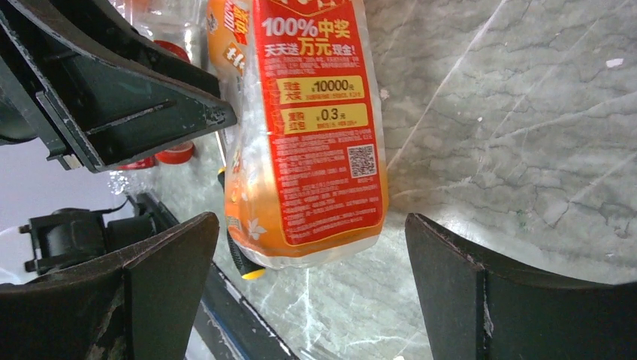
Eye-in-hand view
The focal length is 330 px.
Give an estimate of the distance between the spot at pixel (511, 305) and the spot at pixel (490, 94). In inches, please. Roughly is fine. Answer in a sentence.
As the crow flies, the spot at pixel (511, 305) to the spot at pixel (490, 94) is 4 inches.
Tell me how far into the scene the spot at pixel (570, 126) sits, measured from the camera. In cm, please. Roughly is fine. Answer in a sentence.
The spot at pixel (570, 126) sits 12 centimetres from the camera.
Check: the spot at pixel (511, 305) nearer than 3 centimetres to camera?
No
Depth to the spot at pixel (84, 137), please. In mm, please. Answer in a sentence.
The camera sees the spot at pixel (84, 137) at a depth of 176 millimetres.
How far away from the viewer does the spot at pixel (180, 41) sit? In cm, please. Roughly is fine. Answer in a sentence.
Along the camera's viewing axis, the spot at pixel (180, 41) is 31 centimetres out.
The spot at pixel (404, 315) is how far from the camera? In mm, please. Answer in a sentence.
Seen from the camera, the spot at pixel (404, 315) lies at a depth of 190 millimetres.
